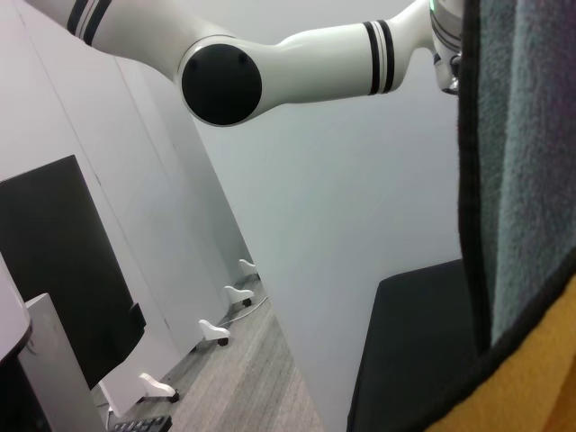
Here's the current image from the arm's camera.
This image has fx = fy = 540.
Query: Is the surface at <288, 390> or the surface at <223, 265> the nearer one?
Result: the surface at <288, 390>
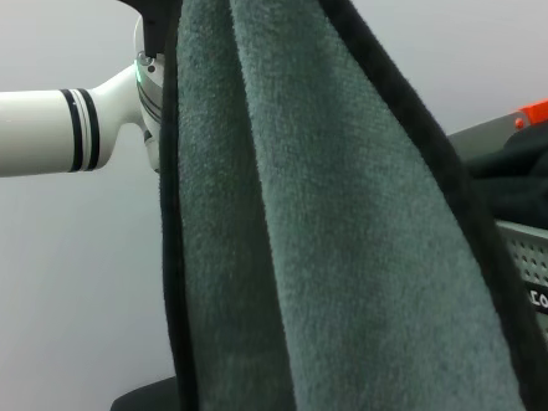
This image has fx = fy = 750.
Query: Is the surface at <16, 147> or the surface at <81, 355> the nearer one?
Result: the surface at <16, 147>
